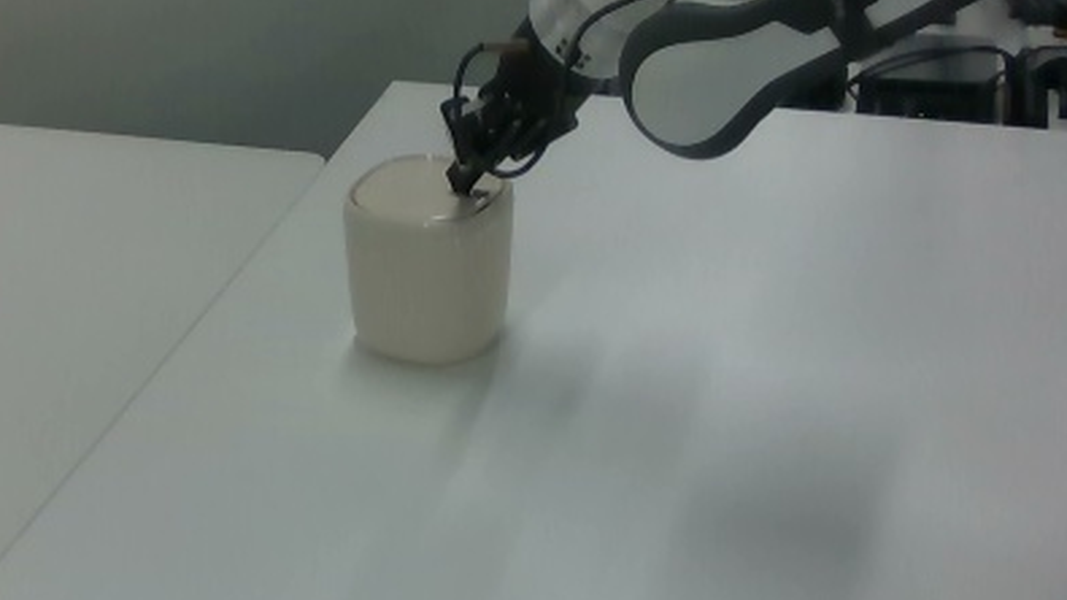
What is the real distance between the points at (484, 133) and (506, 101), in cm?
5.4
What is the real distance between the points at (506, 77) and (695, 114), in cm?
21.7
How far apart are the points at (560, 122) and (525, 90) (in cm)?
9.5
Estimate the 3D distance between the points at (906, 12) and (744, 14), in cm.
9.6
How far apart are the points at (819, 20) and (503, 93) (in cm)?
29.5
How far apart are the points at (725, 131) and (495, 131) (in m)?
0.260
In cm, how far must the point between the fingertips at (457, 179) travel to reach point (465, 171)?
2.6
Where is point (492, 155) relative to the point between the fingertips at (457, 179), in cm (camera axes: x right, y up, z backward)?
2.4, 1.1, 3.8
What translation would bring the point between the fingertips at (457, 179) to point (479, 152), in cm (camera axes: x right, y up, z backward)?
1.2, 1.0, 5.2
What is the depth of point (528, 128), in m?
1.279
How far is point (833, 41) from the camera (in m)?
0.987
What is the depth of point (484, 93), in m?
1.247
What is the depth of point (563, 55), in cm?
117.3
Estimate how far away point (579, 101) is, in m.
1.222
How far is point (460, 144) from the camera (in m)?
1.271
